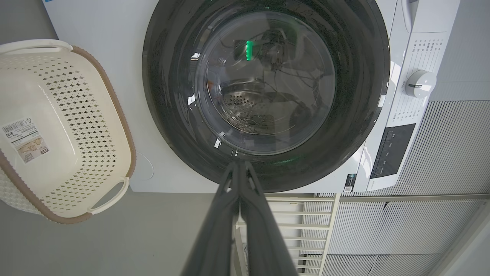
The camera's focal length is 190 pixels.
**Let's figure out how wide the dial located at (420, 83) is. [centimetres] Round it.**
5 centimetres.

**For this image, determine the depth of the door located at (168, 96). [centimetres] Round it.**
37 centimetres.

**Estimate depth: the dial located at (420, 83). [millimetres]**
331 millimetres.

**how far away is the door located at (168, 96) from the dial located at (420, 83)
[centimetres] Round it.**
48 centimetres.

